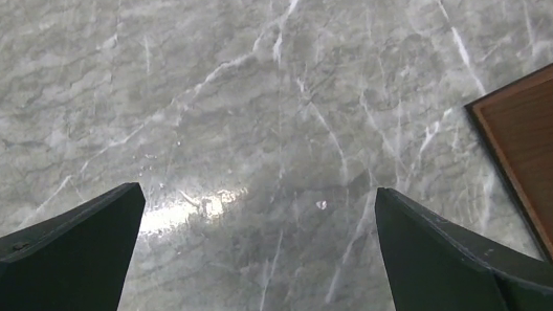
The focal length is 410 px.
The forward distance from the fingertips along the gripper's pointing direction to the brown wooden organiser at (544, 127) is 8.5 centimeters.
In this image, the brown wooden organiser at (544, 127) sits on the gripper's right.
